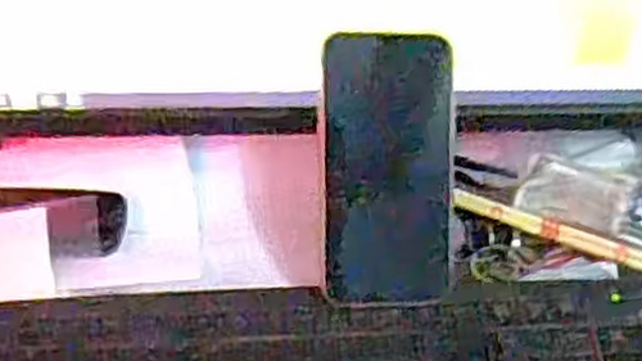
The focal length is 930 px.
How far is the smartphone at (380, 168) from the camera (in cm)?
51.0
